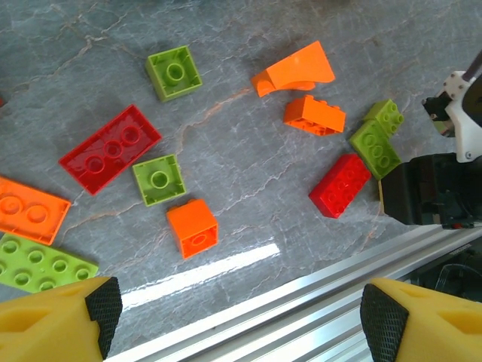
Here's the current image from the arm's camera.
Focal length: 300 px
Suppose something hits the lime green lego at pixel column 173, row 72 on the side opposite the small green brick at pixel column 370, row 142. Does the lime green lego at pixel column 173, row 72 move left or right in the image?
right
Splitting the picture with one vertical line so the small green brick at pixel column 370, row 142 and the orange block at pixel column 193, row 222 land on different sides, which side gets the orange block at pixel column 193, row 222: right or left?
left
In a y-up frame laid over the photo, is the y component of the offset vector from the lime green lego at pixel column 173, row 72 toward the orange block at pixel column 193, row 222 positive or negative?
negative
